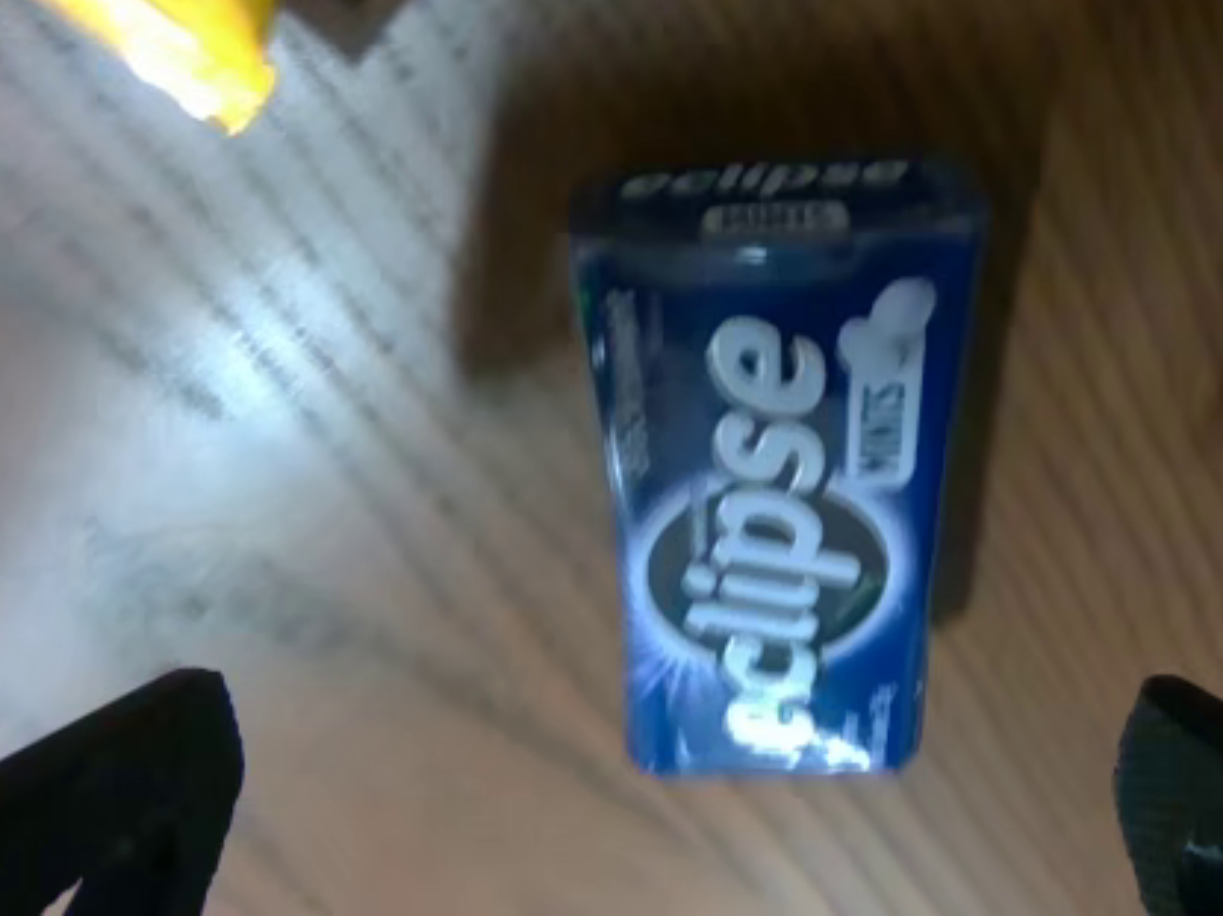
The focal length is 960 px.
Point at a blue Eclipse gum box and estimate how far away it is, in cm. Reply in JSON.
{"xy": [776, 278], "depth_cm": 8.6}
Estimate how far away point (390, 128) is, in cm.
10.3
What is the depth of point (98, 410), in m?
0.123
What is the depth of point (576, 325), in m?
0.115
